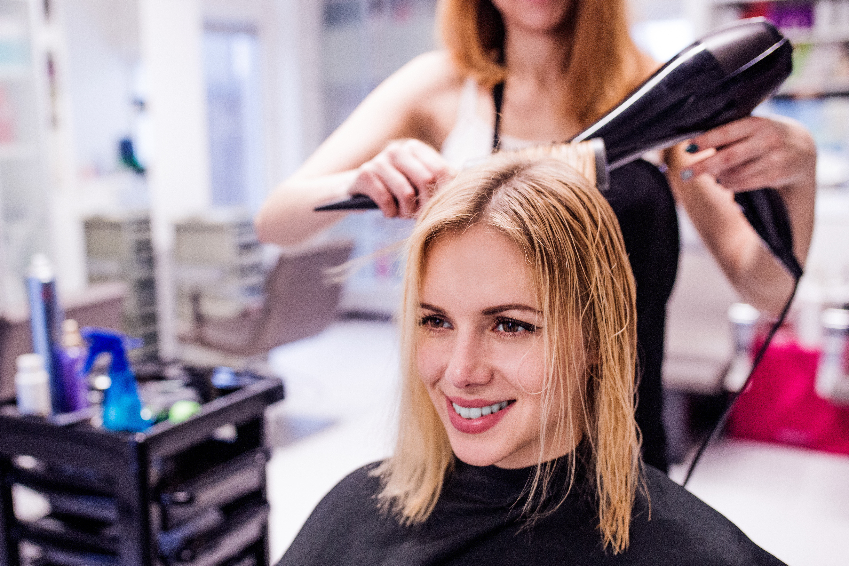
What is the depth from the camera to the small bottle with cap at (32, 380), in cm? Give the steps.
Edges: (30, 353), (35, 415)
Physical size across the line of sight ~ 12.2 cm
Apparent size = sqrt((35 - 30)**2 + (415 - 353)**2) = 62 px
Focal length ~ 830 px
Depth = focal length * physical size / apparent size = 830 * 12.2 / 62 = 163.3 cm
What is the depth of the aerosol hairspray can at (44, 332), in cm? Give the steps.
Edges: (40, 252), (55, 412)
Physical size across the line of sight ~ 31.0 cm
Apparent size = sqrt((55 - 40)**2 + (412 - 252)**2) = 161 px
Depth = focal length * physical size / apparent size = 830 * 31.0 / 161 = 159.8 cm
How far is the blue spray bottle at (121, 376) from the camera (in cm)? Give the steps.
Edges: (98, 327), (126, 431)
Physical size across the line of sight ~ 19.5 cm
Apparent size = sqrt((126 - 98)**2 + (431 - 327)**2) = 108 px
Depth = focal length * physical size / apparent size = 830 * 19.5 / 108 = 149.9 cm
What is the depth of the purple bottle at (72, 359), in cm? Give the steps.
Edges: (72, 319), (75, 410)
Physical size across the line of sight ~ 17.8 cm
Apparent size = sqrt((75 - 72)**2 + (410 - 319)**2) = 91 px
Depth = focal length * physical size / apparent size = 830 * 17.8 / 91 = 162.4 cm
